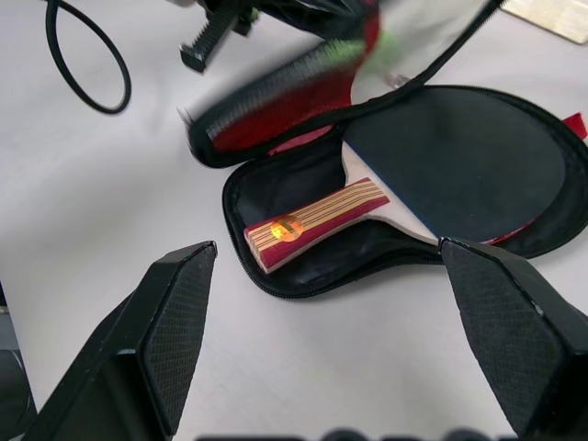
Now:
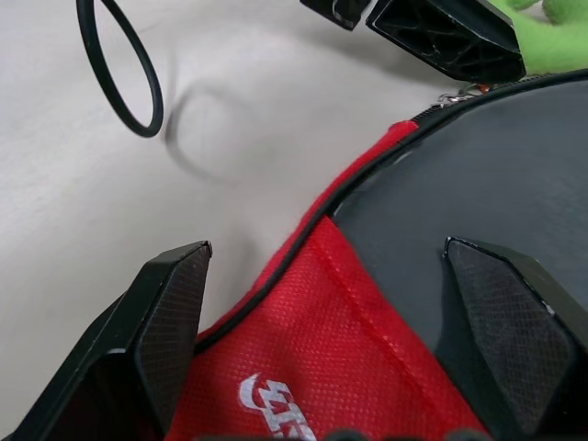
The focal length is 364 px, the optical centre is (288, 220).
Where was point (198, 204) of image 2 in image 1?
[124, 190]
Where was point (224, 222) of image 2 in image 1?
[138, 199]
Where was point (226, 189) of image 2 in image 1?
[140, 182]
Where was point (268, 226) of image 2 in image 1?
[160, 201]
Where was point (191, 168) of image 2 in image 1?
[121, 169]
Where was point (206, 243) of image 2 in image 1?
on the gripper
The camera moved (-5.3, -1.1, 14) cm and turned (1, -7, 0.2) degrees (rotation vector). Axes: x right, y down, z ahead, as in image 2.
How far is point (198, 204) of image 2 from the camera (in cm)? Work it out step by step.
Match in image 1: (124, 190)
Lens distortion: small
Without the rotation = (124, 190) rotated by (-1, 7, -0.2) degrees = (175, 198)
Shift in x = 175 - 198 = -23 px
Pixels from centre = 175 - 288 = -113 px
Depth = (focal length * move right - pixels from centre * move ahead) / shift = (364 * (-5.3) - (-113) * 14) / (-23) = (-1929.2 - (-1582)) / (-23) = -347.2 / (-23) = 15.1 cm
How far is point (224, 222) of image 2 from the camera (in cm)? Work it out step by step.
Match in image 1: (138, 199)
Lens distortion: small
Without the rotation = (138, 199) rotated by (-1, 7, -0.2) degrees = (188, 207)
Shift in x = 188 - 224 = -36 px
Pixels from centre = 188 - 288 = -100 px
Depth = (focal length * move right - pixels from centre * move ahead) / shift = (364 * (-5.3) - (-100) * 14) / (-36) = (-1929.2 - (-1400)) / (-36) = -529.2 / (-36) = 14.7 cm
